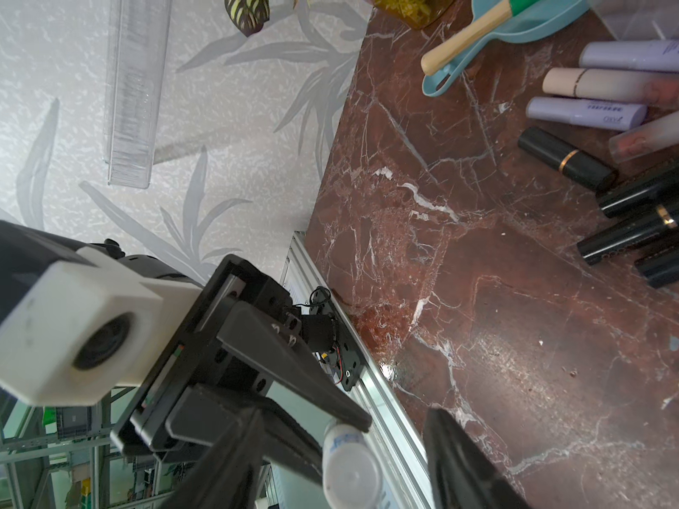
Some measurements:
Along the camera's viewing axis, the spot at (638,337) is 7.7 inches out.
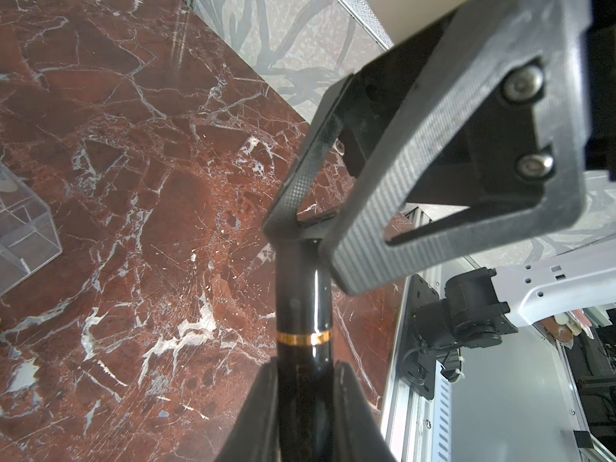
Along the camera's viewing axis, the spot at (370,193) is 2.4 inches out.
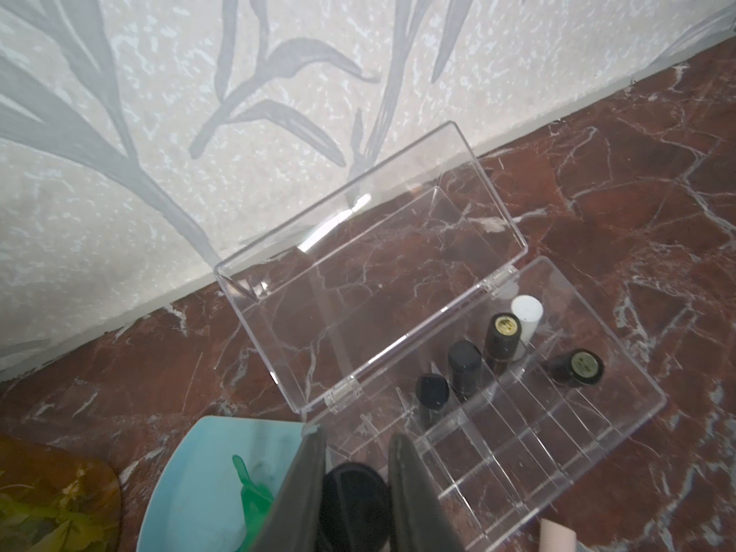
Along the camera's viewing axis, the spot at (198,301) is 14.8 inches out.
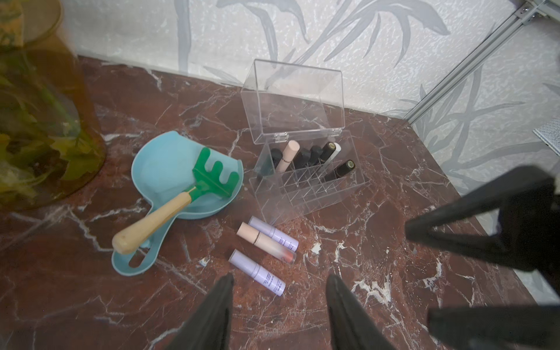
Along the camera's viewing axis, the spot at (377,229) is 15.6 inches out.
